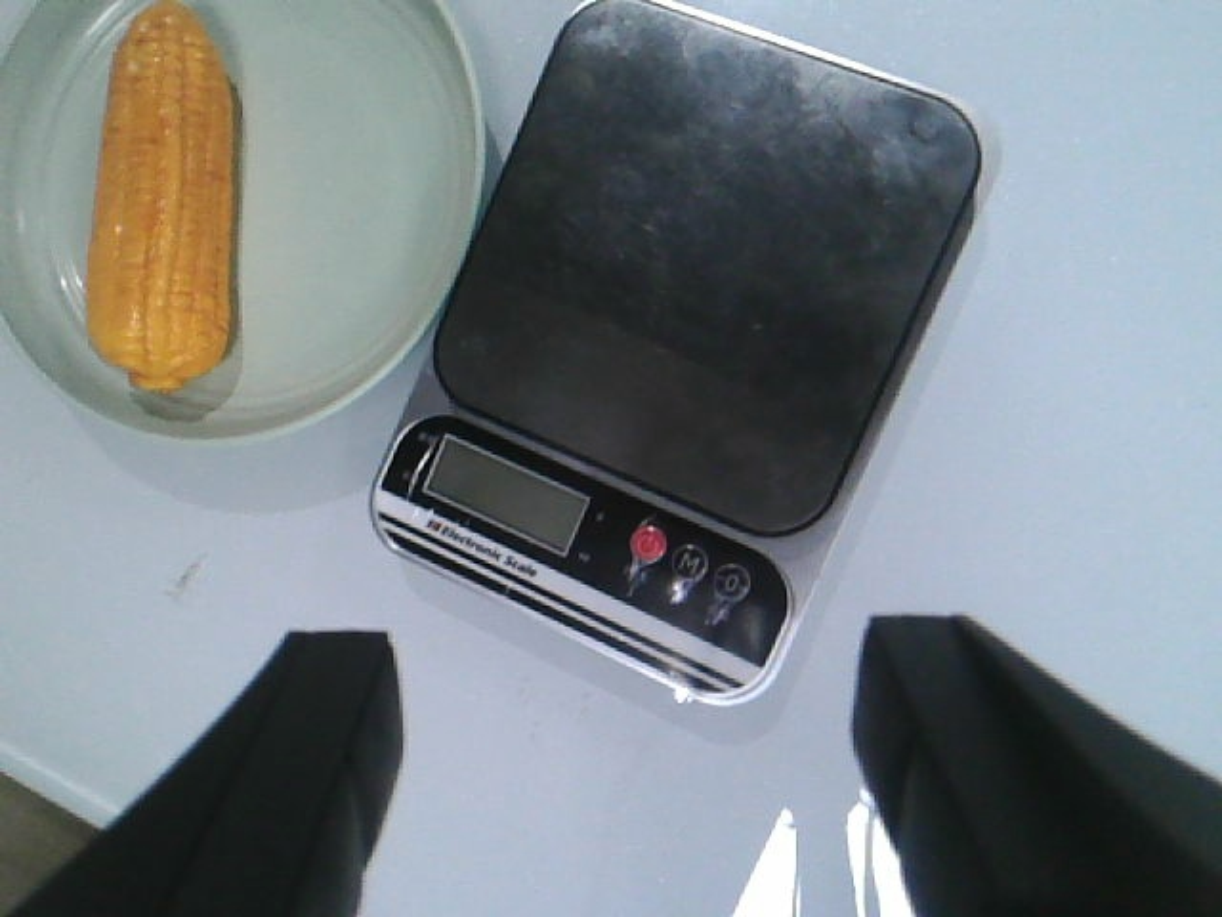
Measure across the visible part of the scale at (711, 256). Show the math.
True span ≈ 19.6 cm
Edge pixels: (555, 625), (797, 47)
Span in the image = √((797 − 555)² + (625 − 47)²) = 627 px
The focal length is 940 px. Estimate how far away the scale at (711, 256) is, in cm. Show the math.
Depth = focal length × true span / span in the image = 940 × 19.6 / 627 = 29.4 cm
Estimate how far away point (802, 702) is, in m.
0.316
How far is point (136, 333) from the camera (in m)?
0.316
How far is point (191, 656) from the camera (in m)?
0.354
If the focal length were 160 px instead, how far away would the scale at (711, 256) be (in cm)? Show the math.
Depth = focal length × true span / span in the image = 160 × 19.6 / 627 = 5.0 cm
